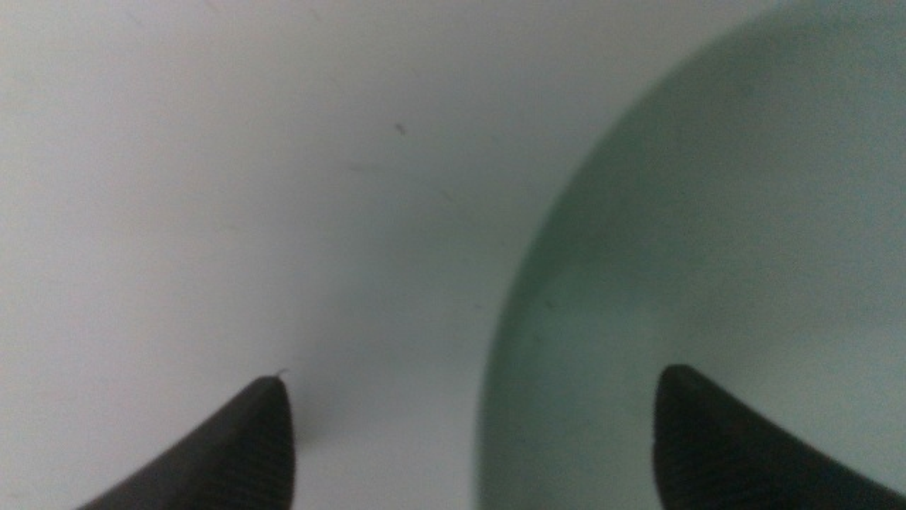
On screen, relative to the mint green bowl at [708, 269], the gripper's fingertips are lower.
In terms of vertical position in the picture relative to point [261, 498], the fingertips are further up.
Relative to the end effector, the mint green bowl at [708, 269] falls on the right.
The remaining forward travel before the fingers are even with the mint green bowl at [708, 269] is 4 centimetres.
